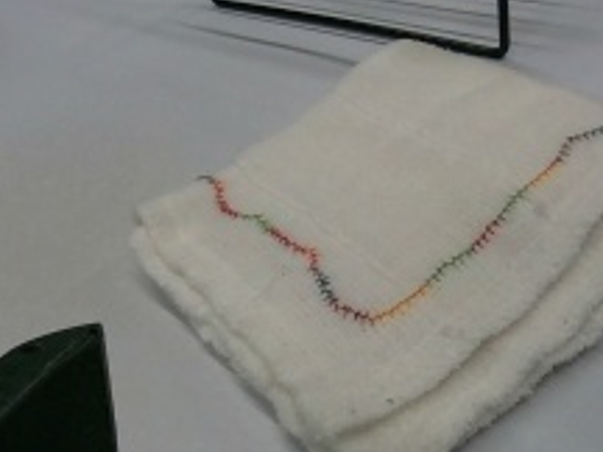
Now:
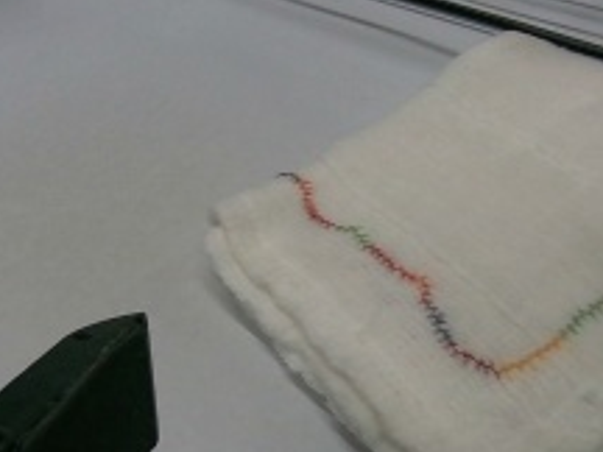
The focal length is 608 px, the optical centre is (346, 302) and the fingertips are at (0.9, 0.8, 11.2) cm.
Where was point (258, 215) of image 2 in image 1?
[176, 213]
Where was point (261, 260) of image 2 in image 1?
[177, 249]
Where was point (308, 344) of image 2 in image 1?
[214, 314]
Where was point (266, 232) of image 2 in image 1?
[183, 227]
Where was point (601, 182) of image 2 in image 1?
[468, 156]
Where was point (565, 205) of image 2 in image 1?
[436, 177]
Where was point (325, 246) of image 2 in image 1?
[232, 233]
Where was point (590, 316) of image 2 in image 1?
[452, 266]
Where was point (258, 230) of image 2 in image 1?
[176, 225]
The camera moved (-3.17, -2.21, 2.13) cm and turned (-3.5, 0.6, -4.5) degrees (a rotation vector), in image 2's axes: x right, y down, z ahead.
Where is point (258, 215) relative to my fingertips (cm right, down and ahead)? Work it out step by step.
In image 1: (176, 213)
Lens distortion: small
Without the rotation = (176, 213) rotated by (3.5, -0.6, 4.5) degrees = (176, 161)
Disparity in x = 176 - 258 = -82 px
Pixels from centre = 176 - 346 = -170 px
Depth = (focal length · move right - pixels from centre · move ahead) / disparity = (608 · (-3.17) - (-170) · 2.13) / (-82) = (-1927.36 - (-362.1)) / (-82) = -1565.26 / (-82) = 19.1 cm
Right of the camera = (x - centre x) · depth / focal length = (258 - 346) · 19.1 / 608 = -2.8 cm
Down from the camera = (y - centre y) · depth / focal length = (215 - 302) · 19.1 / 608 = -2.7 cm
From the fingertips = (right, down, depth) - fingertips = (-2.8, -2.7, 19.1) - (0.9, 0.8, 11.2) = (-3.7, -3.5, 7.9) cm
Is that point where the fingertips would close? no
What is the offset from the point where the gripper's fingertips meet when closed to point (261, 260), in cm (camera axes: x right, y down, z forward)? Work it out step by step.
In image 1: (177, 249)
Lens distortion: small
Without the rotation = (177, 249) rotated by (3.5, -0.6, 4.5) degrees = (175, 198)
Disparity in x = 175 - 261 = -86 px
Pixels from centre = 175 - 346 = -171 px
Depth = (focal length · move right - pixels from centre · move ahead) / disparity = (608 · (-3.17) - (-171) · 2.13) / (-86) = (-1927.36 - (-364.23)) / (-86) = -1563.13 / (-86) = 18.2 cm
Right of the camera = (x - centre x) · depth / focal length = (261 - 346) · 18.2 / 608 = -2.5 cm
Down from the camera = (y - centre y) · depth / focal length = (260 - 302) · 18.2 / 608 = -1.3 cm
From the fingertips = (right, down, depth) - fingertips = (-2.5, -1.3, 18.2) - (0.9, 0.8, 11.2) = (-3.4, -2.1, 7.0) cm
Is that point where the fingertips would close? no
